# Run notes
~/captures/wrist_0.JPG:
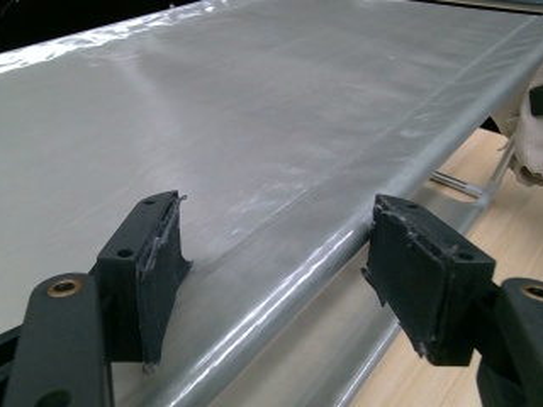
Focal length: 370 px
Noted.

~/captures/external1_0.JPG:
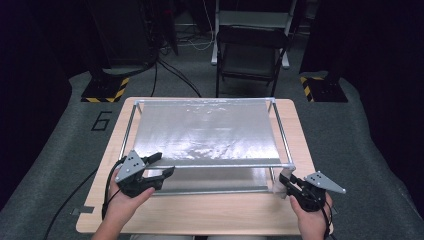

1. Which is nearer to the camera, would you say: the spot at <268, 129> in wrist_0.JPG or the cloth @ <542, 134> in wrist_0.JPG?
Should be the spot at <268, 129> in wrist_0.JPG.
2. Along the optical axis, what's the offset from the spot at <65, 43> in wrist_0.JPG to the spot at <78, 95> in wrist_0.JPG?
My estimate is -2.6 inches.
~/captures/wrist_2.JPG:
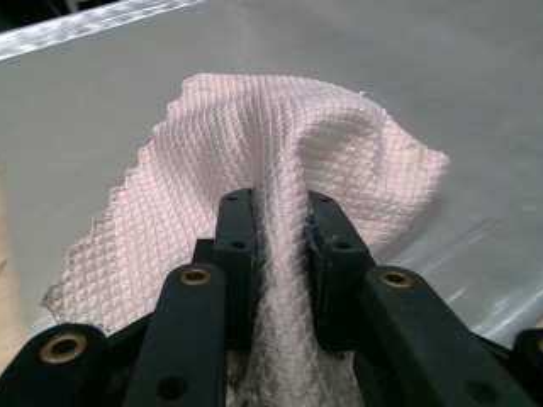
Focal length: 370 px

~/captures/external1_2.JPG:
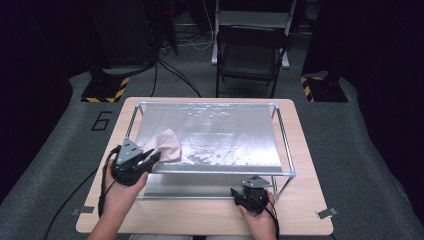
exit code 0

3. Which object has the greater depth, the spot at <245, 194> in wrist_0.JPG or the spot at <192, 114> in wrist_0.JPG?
The spot at <192, 114> in wrist_0.JPG is farther.
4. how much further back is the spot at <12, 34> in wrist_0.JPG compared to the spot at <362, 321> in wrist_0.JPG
By about 22.8 inches.
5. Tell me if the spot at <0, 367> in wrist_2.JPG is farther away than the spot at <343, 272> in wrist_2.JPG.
yep
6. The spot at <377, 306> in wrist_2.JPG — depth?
It's about 2.7 inches away.
